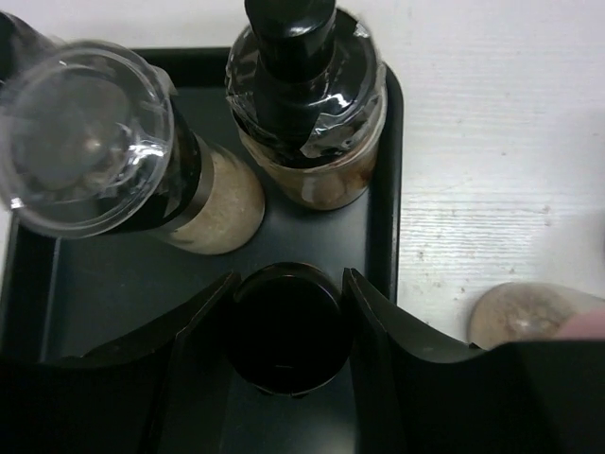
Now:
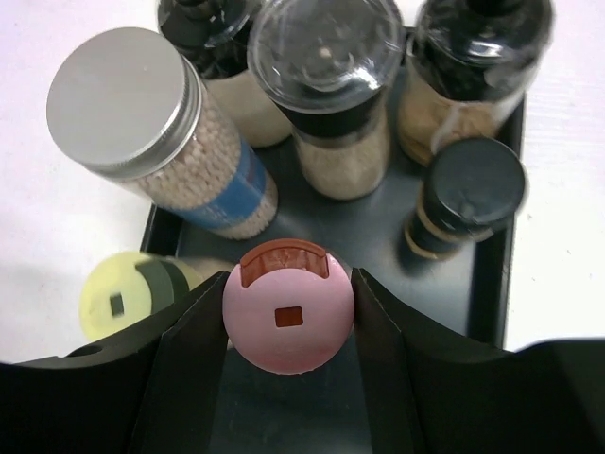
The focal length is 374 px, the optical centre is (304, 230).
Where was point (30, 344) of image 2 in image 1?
out of view
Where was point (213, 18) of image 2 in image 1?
out of view
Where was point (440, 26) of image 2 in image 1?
[245, 89]
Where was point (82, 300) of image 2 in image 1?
out of view
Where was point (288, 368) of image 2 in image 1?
out of view
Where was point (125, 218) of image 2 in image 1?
out of view
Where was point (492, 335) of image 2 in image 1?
hidden
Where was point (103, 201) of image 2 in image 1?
out of view
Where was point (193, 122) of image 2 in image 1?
out of view
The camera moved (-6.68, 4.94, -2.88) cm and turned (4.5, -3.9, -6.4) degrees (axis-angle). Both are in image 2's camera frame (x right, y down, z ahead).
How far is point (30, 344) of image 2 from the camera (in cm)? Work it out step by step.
Match in image 1: out of view, so can't triangulate
Estimated depth ≈ 28.7 cm
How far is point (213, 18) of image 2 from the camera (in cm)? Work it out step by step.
Match in image 1: out of view, so can't triangulate
Estimated depth ≈ 18.1 cm
